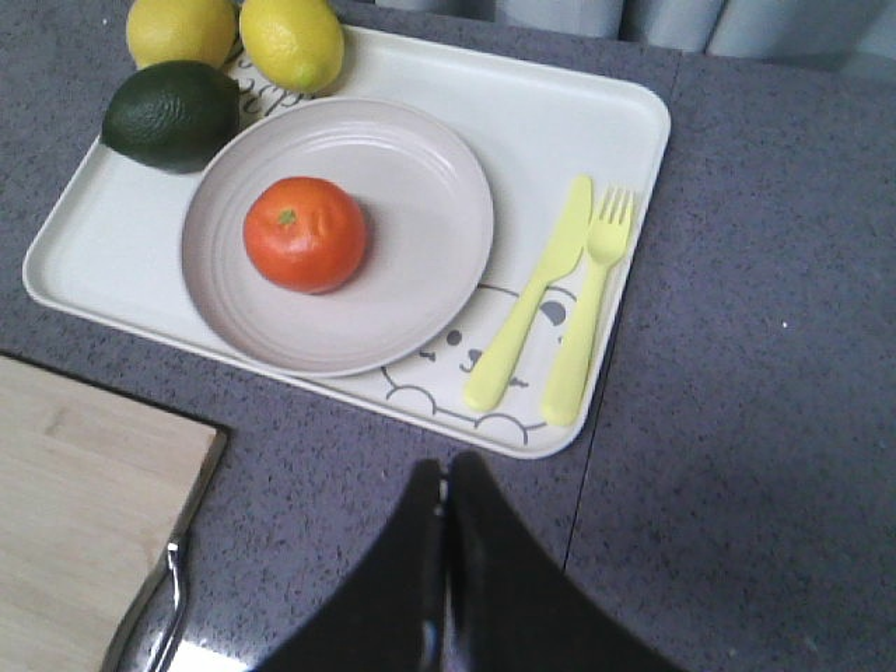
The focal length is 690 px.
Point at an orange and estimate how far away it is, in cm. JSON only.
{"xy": [303, 227], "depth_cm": 38.9}
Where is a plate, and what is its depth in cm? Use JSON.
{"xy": [415, 178], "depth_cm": 46.6}
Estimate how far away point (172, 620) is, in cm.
37.2
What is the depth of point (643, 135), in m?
0.46
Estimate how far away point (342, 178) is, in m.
0.47
